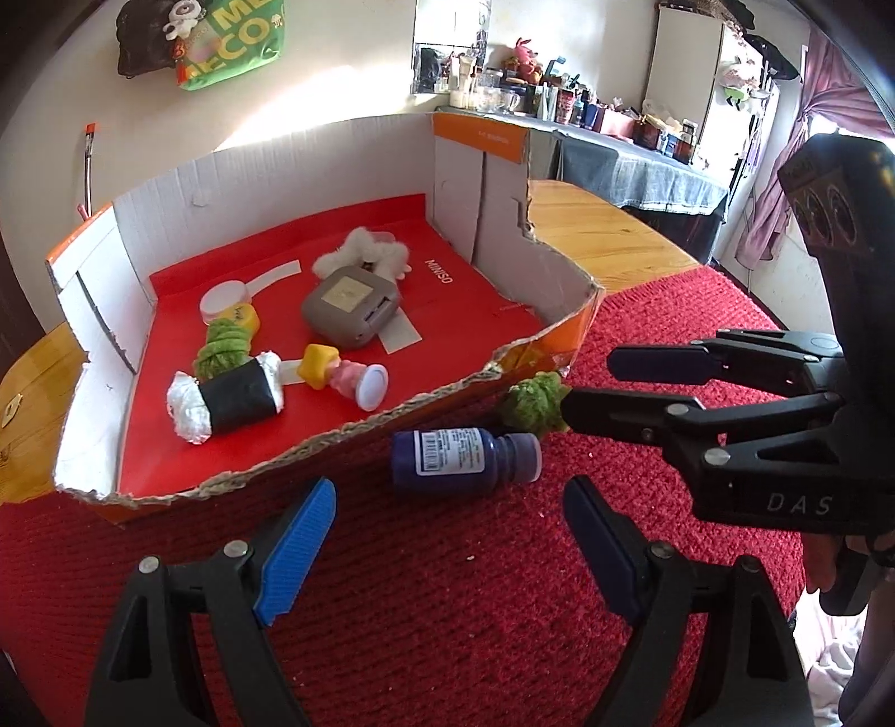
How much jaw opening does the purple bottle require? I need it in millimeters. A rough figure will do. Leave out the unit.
25

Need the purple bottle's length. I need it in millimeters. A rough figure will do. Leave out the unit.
57

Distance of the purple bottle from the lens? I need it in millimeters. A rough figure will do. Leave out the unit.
121

